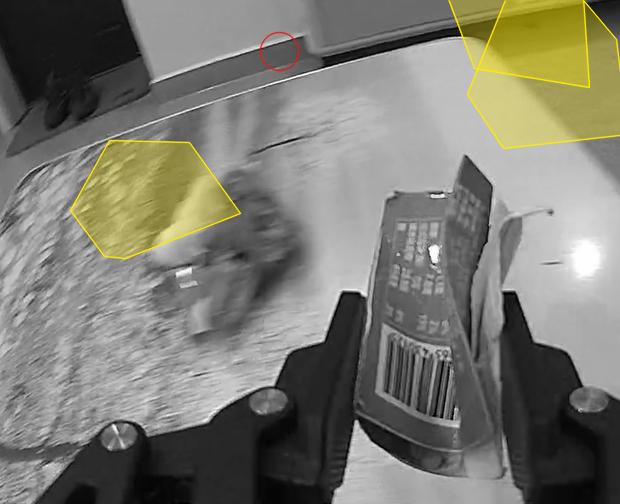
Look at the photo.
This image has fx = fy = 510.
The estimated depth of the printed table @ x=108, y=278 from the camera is 385 millimeters.
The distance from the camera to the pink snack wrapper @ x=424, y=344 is 103 millimeters.
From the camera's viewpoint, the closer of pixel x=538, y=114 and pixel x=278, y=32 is pixel x=538, y=114.
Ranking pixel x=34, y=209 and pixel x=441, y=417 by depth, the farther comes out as pixel x=34, y=209.
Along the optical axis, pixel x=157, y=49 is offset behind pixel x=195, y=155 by 1170 millimeters.
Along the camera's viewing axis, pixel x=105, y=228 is 434 millimeters out.
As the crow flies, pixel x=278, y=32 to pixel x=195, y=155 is 1320 millimeters.
